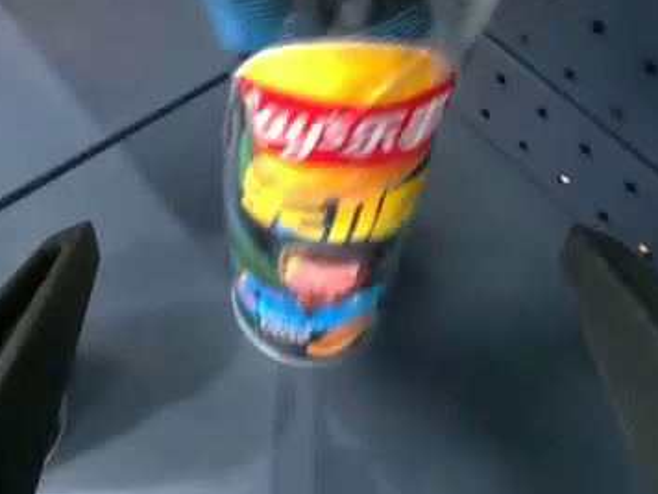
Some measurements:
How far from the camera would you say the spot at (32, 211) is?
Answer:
roughly 10.9 inches
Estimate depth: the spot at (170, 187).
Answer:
roughly 11.4 inches
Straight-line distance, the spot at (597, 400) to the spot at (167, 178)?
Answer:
roughly 8.4 inches
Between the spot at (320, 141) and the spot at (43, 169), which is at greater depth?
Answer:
the spot at (43, 169)
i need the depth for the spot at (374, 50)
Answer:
roughly 3.6 inches
